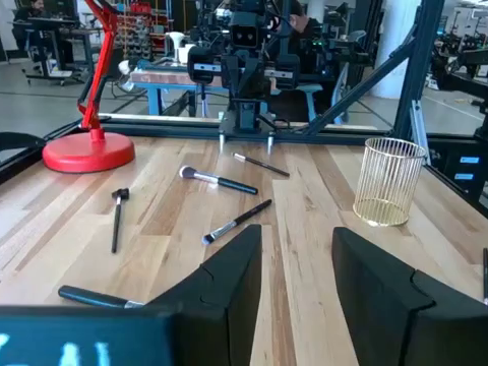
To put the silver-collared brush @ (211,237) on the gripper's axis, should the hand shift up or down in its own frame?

down

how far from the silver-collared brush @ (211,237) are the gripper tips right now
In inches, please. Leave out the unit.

11.9

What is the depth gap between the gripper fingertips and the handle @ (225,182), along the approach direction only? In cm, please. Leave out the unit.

40.1

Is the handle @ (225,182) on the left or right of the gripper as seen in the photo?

left

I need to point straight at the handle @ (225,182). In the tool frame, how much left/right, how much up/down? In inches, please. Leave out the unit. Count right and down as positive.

[-3.5, 4.7]

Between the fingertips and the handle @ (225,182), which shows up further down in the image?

the fingertips

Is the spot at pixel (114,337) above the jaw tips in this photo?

no

